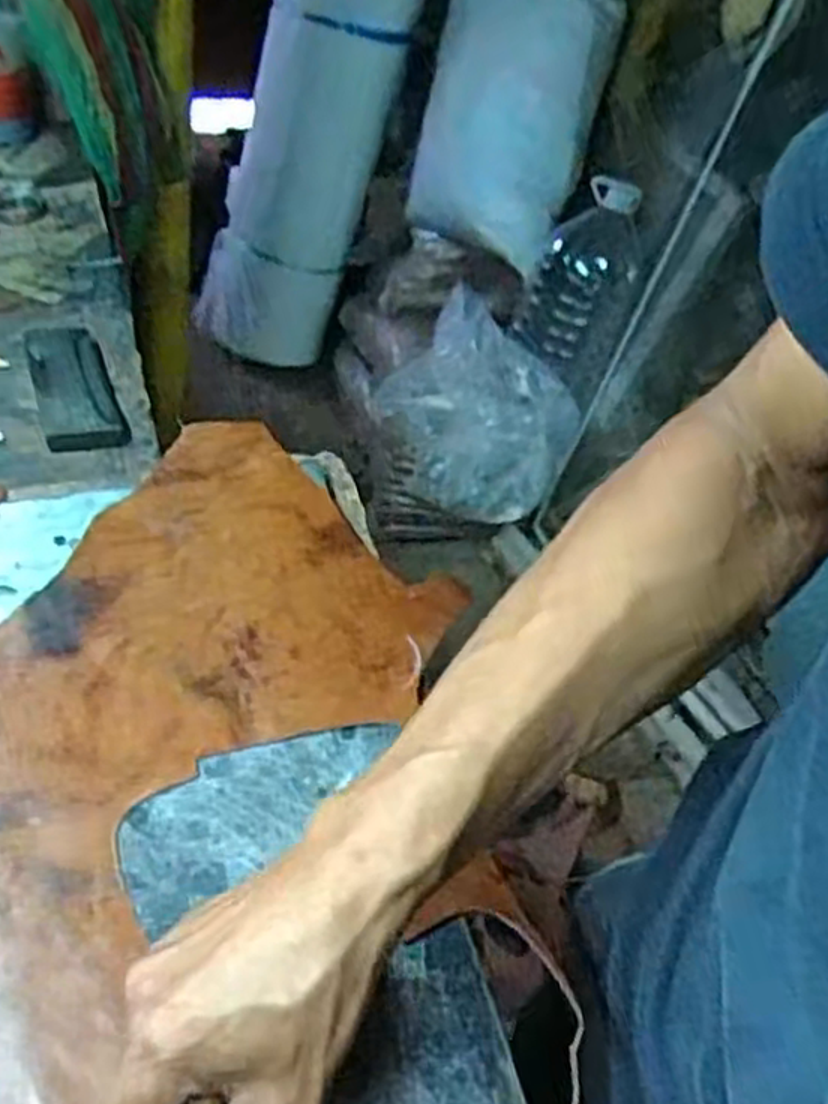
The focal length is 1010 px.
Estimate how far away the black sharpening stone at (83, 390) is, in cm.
74.8
